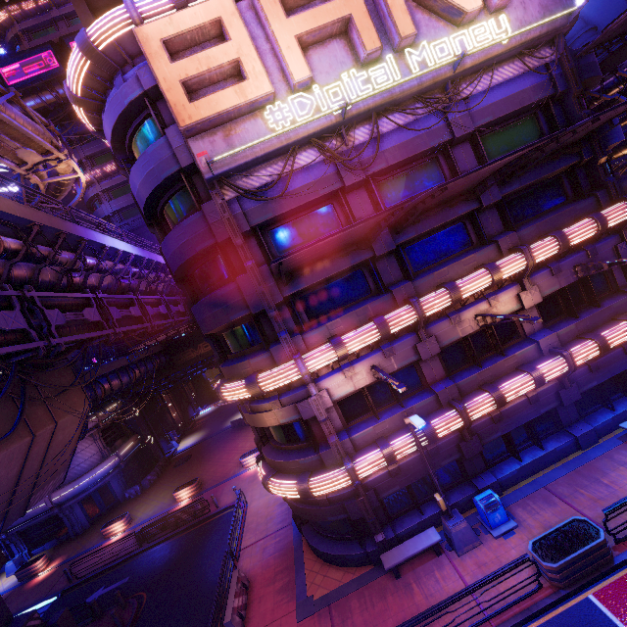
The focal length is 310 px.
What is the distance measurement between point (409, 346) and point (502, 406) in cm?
435

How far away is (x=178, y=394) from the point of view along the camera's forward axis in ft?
170

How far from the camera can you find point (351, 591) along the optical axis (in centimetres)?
1250

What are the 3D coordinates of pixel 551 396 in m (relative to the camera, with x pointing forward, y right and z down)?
(13.80, 10.46, 3.64)

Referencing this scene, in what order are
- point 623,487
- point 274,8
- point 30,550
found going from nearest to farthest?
point 274,8
point 623,487
point 30,550

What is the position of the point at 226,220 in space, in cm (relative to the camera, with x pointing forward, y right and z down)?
(1178, -326, -348)

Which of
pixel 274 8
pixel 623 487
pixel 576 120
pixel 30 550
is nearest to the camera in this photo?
pixel 274 8

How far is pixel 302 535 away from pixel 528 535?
10485mm

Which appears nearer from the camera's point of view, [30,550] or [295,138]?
[295,138]

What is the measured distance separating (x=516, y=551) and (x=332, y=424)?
7793 millimetres

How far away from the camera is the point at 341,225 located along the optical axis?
43.5ft

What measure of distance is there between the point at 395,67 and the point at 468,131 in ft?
13.0

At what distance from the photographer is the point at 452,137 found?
12867mm

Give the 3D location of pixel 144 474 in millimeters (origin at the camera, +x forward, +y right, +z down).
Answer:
(36375, -19608, 18699)

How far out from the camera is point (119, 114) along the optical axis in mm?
12070

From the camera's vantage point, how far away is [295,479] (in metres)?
13.0

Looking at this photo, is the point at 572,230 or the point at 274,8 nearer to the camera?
the point at 274,8

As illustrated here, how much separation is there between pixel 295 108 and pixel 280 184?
259cm

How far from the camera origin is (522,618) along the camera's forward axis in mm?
9406

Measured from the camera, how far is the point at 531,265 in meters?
12.6

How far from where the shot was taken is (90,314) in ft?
53.5

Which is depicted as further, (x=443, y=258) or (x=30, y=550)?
(x=30, y=550)

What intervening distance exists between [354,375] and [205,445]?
102 ft
